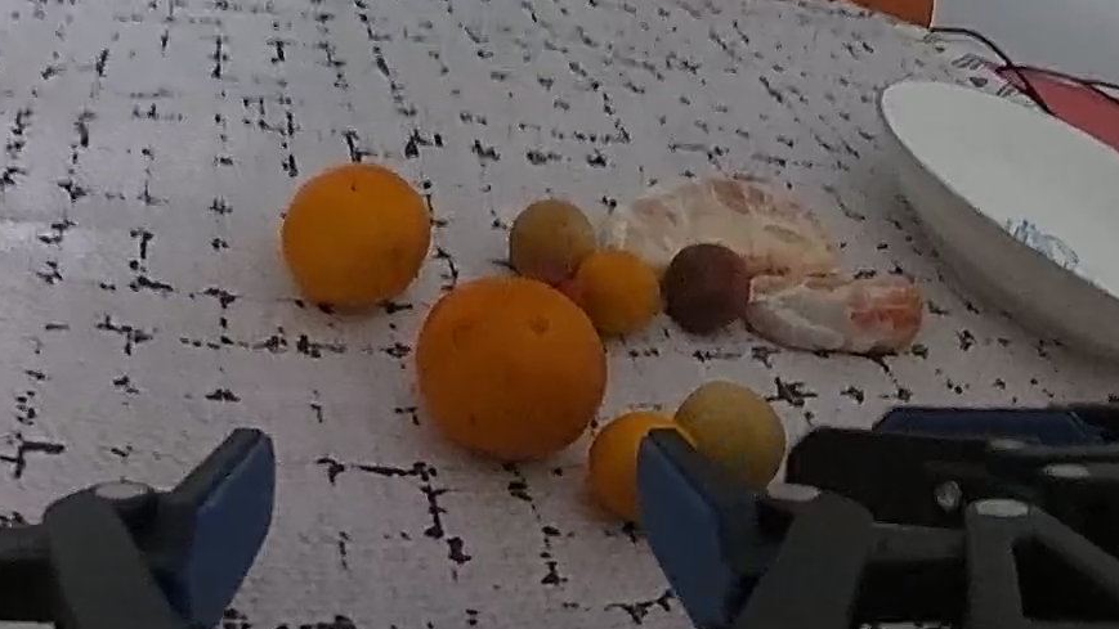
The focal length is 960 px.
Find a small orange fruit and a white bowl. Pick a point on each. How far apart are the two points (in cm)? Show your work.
Small orange fruit: at (509, 363), depth ≈ 20.0 cm
White bowl: at (1038, 212), depth ≈ 40.0 cm
Offset in the image plane ≈ 26.8 cm
Depth offset = 40.0 - 20.0 = 20.0 cm
Straight-line distance = √(offset in the image plane² + depth offset²) = √(26.8² + 20.0²) = 33.4 cm
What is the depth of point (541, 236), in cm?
26.8
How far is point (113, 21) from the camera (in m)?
0.38
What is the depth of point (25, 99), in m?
0.30
